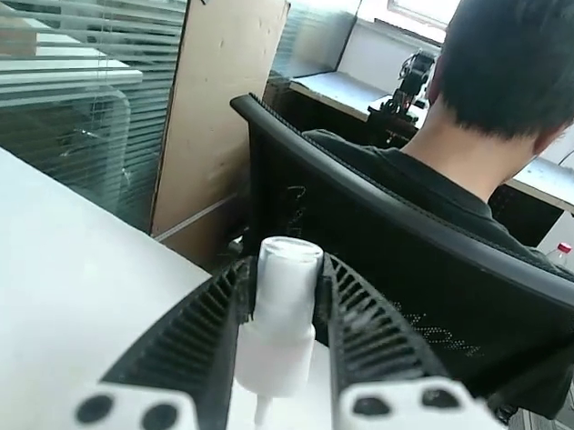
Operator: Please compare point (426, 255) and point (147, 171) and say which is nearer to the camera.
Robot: point (426, 255)
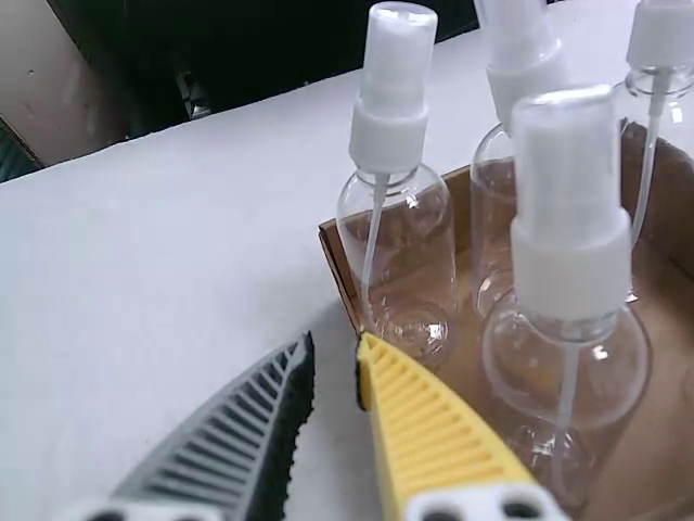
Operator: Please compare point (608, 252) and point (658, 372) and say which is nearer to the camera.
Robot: point (608, 252)
